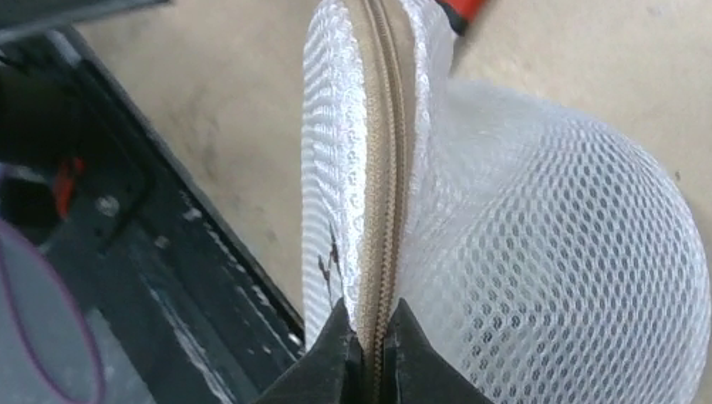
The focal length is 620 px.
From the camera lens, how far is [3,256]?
0.493 meters

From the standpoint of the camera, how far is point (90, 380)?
0.432 m

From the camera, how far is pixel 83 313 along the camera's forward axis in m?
0.443

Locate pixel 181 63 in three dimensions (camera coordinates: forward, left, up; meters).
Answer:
(0.424, 0.116, 0.092)

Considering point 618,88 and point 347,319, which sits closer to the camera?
point 347,319

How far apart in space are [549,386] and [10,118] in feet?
1.246

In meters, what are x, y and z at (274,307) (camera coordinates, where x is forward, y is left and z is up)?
(0.367, 0.048, -0.063)

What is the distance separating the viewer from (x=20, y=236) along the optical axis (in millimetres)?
477

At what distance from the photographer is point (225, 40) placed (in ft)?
1.331

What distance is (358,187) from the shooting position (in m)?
0.121

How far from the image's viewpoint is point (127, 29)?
0.454 metres

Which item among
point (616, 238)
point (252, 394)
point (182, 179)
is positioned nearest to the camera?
point (616, 238)

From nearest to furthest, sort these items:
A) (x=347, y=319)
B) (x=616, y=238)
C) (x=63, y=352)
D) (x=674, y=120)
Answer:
1. (x=347, y=319)
2. (x=616, y=238)
3. (x=674, y=120)
4. (x=63, y=352)

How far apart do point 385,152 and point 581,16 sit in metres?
0.214

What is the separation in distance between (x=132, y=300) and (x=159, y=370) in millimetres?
52

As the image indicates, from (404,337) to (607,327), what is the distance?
0.082m

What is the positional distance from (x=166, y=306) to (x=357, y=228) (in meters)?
0.317

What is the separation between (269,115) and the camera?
0.382 m

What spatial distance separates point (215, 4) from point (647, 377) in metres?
0.347

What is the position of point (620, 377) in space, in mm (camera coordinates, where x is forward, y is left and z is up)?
(167, -74, -49)

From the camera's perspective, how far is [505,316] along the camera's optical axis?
152mm

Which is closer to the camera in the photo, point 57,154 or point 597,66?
point 597,66

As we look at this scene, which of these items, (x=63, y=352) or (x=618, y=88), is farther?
(x=63, y=352)
